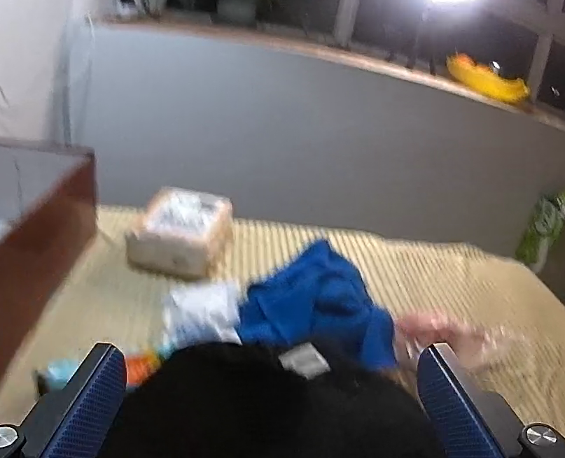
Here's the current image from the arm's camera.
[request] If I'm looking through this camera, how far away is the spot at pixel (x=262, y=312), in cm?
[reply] roughly 38.6 centimeters
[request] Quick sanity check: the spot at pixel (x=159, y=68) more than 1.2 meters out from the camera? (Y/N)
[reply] N
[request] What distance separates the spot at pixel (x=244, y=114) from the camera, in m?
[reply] roughly 0.830 meters
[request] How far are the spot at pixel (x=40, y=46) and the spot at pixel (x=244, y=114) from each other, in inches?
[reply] roughly 16.2 inches
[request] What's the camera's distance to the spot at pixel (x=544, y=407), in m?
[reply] roughly 0.337 meters
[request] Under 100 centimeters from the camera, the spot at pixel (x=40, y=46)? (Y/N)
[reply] Y
